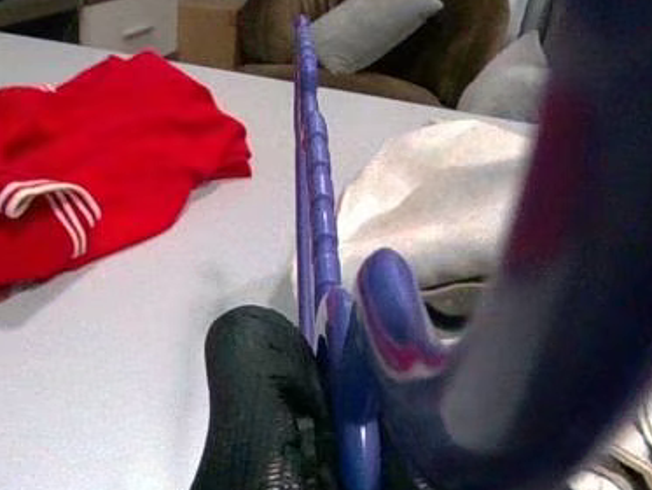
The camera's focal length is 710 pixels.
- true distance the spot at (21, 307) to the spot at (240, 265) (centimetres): 12
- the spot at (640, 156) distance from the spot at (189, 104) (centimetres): 47
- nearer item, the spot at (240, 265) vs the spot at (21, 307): spot at (21, 307)
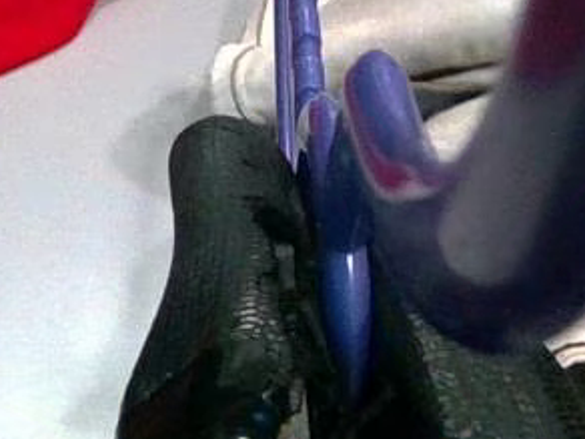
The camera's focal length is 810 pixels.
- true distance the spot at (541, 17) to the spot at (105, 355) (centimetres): 20
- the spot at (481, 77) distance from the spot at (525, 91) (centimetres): 24
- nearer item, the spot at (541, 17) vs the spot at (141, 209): spot at (541, 17)
